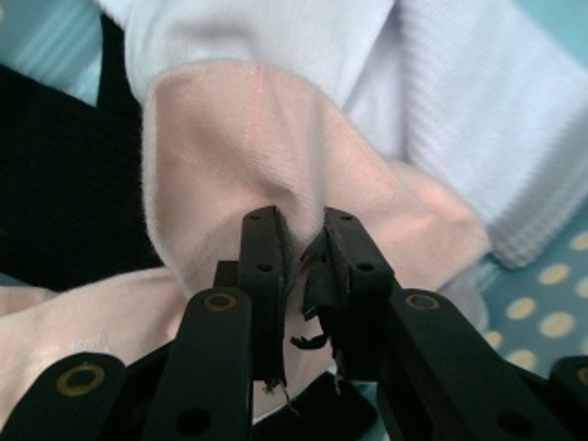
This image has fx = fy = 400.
viewer distance to point (96, 127): 5 inches
lens-to-point (443, 230) distance: 4 inches
point (344, 320) or point (438, 217) in front: point (344, 320)
farther from viewpoint point (65, 331) vs point (486, 263): point (486, 263)
point (322, 394) camera range: 6 inches
point-to-point distance point (443, 230)–point (96, 127): 5 inches
